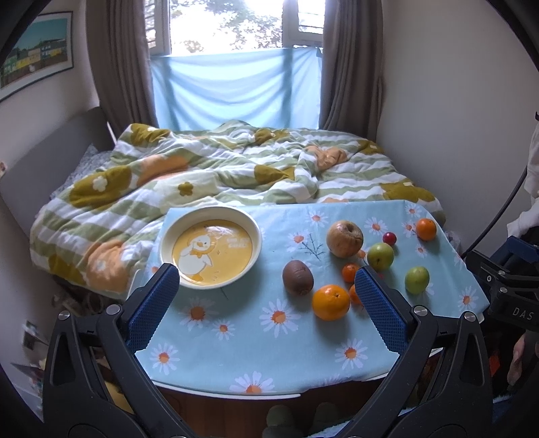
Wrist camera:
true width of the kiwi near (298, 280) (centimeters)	5.0
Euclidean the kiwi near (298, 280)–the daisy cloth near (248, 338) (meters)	0.121
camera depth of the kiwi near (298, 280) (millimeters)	308
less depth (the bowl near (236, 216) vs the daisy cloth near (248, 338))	daisy cloth
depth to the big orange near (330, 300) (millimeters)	265
